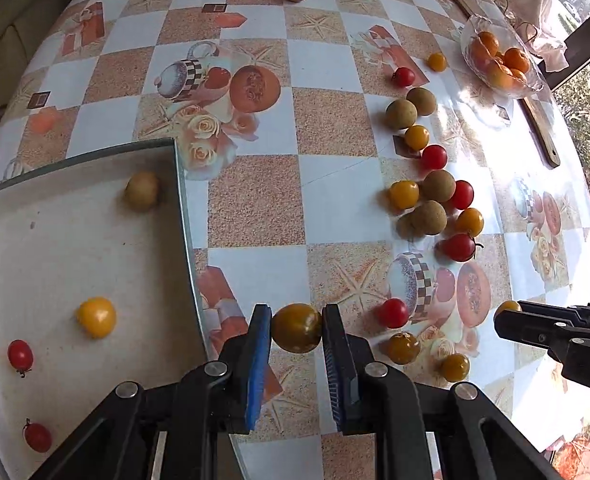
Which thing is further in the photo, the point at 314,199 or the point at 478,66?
the point at 478,66

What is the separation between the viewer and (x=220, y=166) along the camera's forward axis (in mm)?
193

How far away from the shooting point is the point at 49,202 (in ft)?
0.527

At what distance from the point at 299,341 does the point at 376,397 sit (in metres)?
0.047

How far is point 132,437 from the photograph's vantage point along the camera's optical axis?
0.052 metres

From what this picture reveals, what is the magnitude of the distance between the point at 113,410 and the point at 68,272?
0.143m

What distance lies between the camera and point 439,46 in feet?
0.876

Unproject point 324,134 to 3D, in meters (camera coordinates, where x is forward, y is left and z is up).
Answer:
(0.210, -0.022, 0.079)

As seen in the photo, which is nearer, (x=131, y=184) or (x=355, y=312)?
(x=131, y=184)

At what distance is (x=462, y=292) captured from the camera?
201 millimetres

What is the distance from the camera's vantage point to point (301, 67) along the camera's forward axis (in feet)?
0.731

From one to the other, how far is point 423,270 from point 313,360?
10.1 centimetres

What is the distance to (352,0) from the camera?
0.857ft

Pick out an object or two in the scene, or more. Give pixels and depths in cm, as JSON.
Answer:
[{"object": "yellow tomato", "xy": [96, 317], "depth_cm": 13.4}, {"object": "white tray", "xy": [182, 208], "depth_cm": 15.0}, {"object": "wooden spatula", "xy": [538, 126], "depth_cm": 26.1}, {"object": "brownish-yellow tomato", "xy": [297, 328], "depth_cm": 11.3}, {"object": "brown longan", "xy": [142, 191], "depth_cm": 15.7}]

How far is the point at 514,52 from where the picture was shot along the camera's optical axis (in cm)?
23.9

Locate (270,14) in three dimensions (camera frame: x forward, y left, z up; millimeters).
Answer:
(236, 25, 230)

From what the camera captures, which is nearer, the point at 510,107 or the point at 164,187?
the point at 164,187

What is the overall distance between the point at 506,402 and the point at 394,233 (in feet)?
0.645
